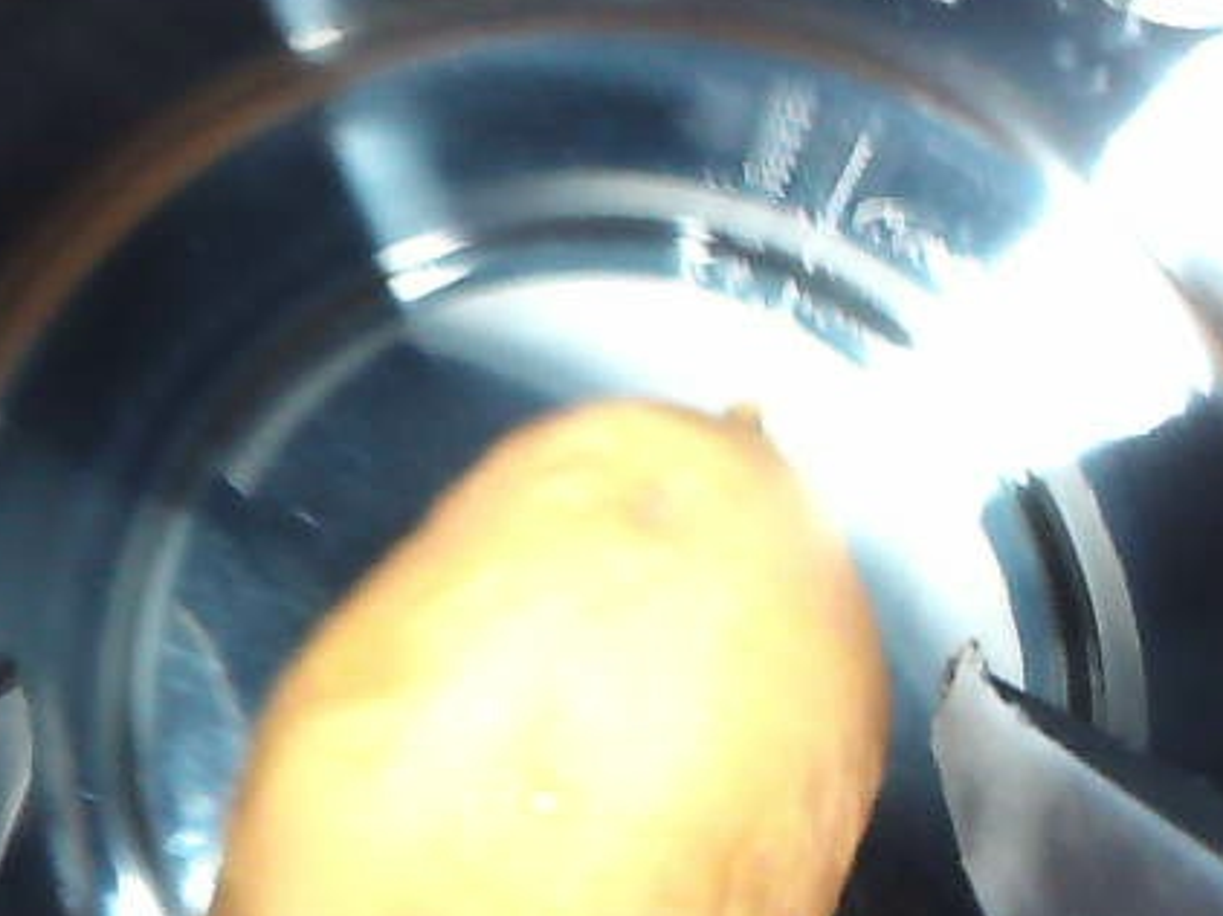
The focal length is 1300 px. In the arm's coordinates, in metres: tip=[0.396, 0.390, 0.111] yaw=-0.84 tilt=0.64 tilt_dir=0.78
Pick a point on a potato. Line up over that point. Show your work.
Potato: at (537, 763)
Spot straight below the gripper: (485, 691)
Gap right in the image ≈ 0.005 m
Gap up in the image ≈ -0.007 m
Image right, in the arm's axes = (cos(yaw), sin(yaw)) = (cos(-0.84), sin(-0.84)) = (0.667, -0.745)
Image up, in the arm's axes = (-sin(yaw), cos(yaw)) = (0.745, 0.667)
Move = gap right · image right + gap up · image up = 0.005 · (0.667, -0.745) + (-0.007) · (0.745, 0.667) = (-0.002, -0.008) m
Goal = tip + move = (0.396, 0.390) + (-0.002, -0.008) = (0.394, 0.382) m
Distance to move = √((-0.002)² + (-0.008)²) = 0.008 m
Lined up already (within 0.02 m)? 0.008 < 0.02, so yes
